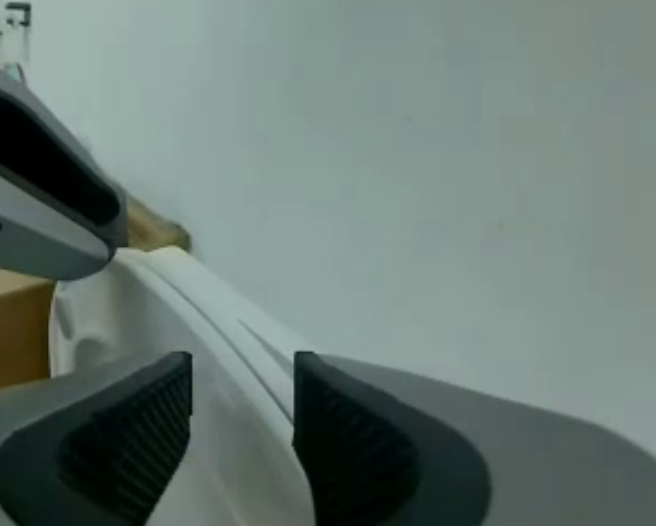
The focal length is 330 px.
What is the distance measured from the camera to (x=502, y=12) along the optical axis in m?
0.207

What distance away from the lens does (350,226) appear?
13.55 inches

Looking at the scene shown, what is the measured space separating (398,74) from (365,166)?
0.295 ft

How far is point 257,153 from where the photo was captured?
1.245 feet

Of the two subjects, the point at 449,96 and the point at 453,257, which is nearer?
the point at 449,96

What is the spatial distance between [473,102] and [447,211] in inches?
3.57

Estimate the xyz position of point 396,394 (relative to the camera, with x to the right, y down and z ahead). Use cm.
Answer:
(1.8, 3.4, 8.9)

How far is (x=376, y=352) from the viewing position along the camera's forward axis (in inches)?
14.71

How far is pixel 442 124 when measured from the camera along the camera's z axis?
0.264 meters

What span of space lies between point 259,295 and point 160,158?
295 mm

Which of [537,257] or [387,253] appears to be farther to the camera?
[387,253]

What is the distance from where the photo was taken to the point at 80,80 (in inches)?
24.03

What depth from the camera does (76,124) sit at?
2.264 ft

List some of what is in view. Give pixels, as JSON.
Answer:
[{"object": "seat", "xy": [219, 513]}]

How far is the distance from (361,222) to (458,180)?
10.1 cm

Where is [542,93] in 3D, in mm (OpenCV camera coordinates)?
(165, -113, 218)

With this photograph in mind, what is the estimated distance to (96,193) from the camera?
0.470 ft
